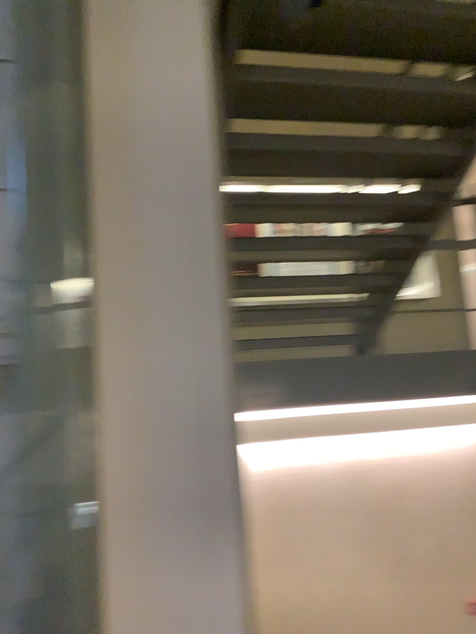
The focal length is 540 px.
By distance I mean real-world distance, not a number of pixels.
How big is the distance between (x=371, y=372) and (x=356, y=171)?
5.53 feet

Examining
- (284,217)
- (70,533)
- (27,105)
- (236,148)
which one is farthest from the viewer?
(284,217)

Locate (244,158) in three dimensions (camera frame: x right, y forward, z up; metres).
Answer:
(0.03, 2.68, 0.78)

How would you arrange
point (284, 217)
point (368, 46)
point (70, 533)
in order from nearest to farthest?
point (70, 533), point (368, 46), point (284, 217)

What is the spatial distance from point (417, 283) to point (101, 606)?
2926 mm

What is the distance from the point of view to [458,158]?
298cm

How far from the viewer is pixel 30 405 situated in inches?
54.8

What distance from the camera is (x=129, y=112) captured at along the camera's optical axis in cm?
152

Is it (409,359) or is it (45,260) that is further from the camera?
(409,359)

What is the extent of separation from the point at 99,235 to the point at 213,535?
83 cm

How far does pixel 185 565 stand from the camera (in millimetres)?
1399

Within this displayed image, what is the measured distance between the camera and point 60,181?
57.9 inches

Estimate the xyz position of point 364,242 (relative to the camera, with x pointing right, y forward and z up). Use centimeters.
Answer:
(74, 320, 44)

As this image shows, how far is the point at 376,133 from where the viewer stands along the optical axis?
2.68 metres

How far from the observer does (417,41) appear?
7.72 feet

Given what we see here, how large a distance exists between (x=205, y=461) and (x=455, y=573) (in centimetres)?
369

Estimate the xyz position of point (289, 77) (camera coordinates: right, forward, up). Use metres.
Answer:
(0.23, 2.39, 1.06)

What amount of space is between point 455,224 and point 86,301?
11.8ft

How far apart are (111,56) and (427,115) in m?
1.77

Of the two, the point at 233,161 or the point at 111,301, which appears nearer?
the point at 111,301

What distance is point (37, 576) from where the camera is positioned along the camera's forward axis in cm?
132

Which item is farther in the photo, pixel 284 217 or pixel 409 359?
pixel 409 359

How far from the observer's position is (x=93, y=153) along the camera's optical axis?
4.61ft
